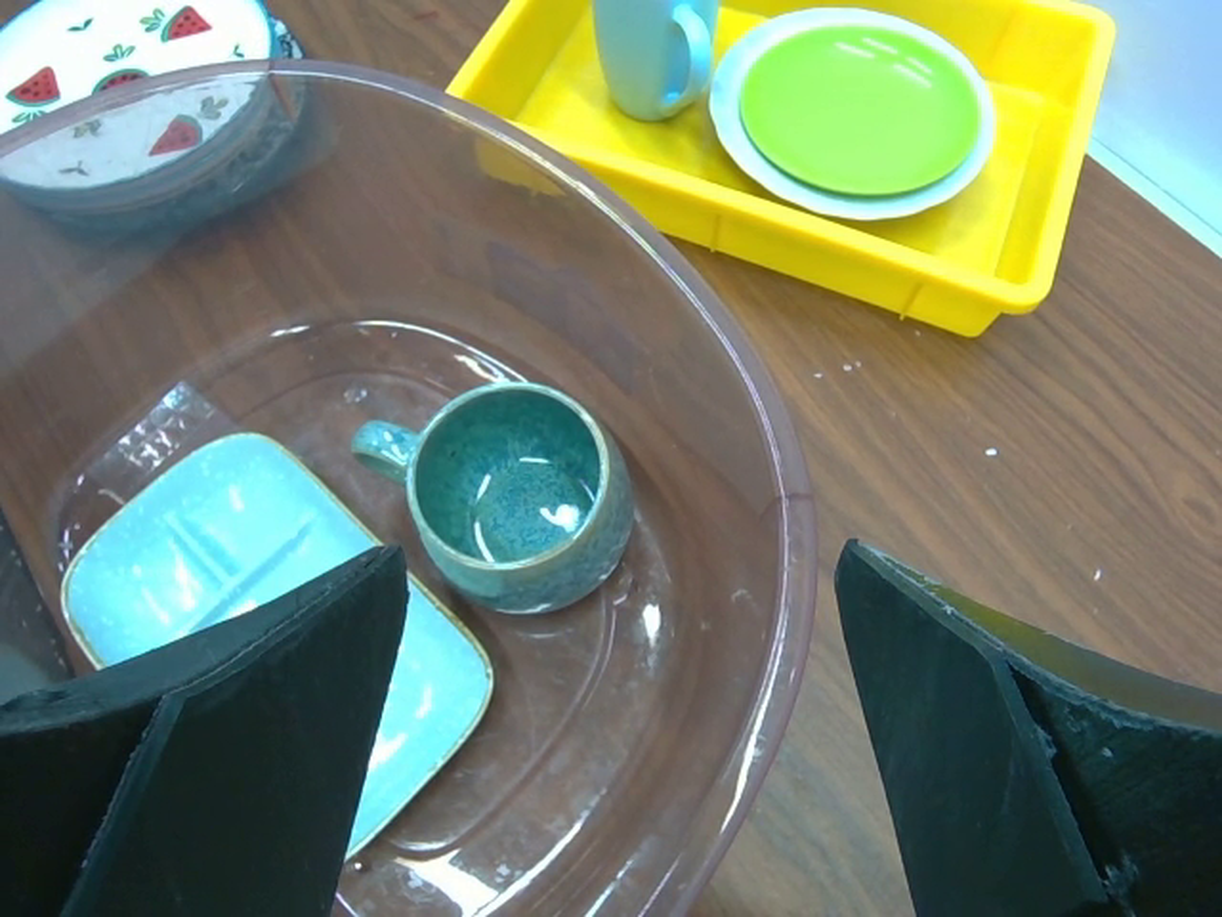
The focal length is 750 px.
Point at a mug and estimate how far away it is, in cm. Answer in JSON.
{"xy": [516, 478], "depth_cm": 40.4}
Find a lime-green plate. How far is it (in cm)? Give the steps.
Position in the image: (860, 109)
Edges: (741, 110), (980, 110)
Span in pixels = 980 - 741 = 239 px
True span ~ 15.2 cm
Distance = focal length * true span / span in pixels = 750 * 15.2 / 239 = 47.7 cm
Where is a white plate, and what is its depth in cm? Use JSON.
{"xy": [766, 37], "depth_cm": 50.2}
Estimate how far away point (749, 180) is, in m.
0.505
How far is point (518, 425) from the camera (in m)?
0.377
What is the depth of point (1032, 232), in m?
0.437
